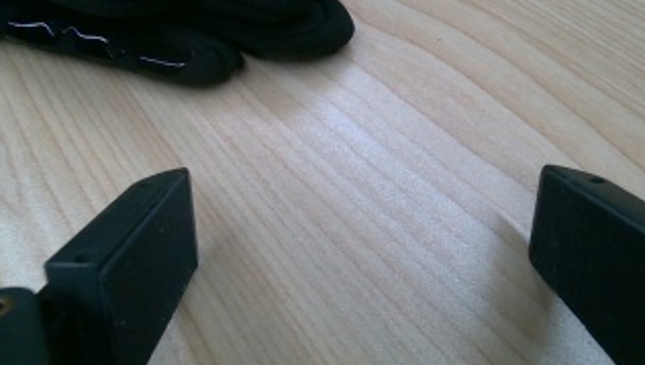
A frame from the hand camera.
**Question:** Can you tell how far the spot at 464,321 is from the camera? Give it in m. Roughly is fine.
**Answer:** About 0.10 m

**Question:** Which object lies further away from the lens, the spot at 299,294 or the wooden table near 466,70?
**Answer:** The wooden table near 466,70

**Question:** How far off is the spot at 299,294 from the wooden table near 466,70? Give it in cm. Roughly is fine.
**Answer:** About 8 cm

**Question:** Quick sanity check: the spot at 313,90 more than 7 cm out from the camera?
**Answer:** Yep

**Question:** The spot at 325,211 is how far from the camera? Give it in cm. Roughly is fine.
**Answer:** About 11 cm

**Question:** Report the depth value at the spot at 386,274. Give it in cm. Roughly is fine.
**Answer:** About 10 cm

